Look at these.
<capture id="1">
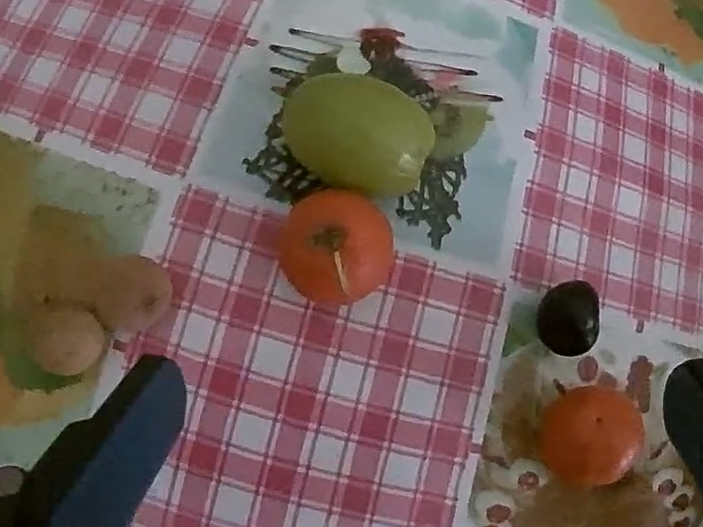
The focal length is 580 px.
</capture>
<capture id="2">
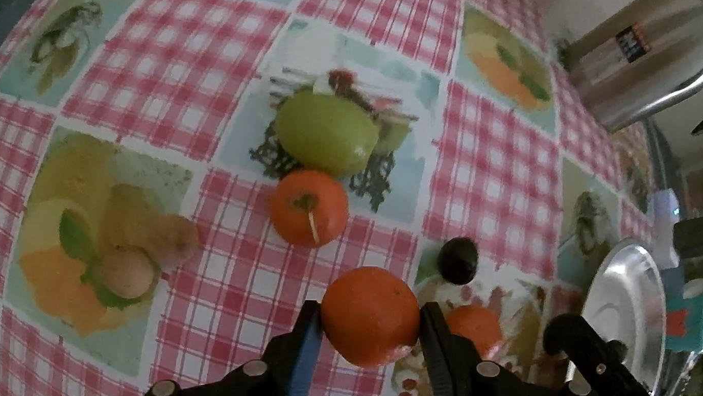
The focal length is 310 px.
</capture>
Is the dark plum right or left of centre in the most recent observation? right
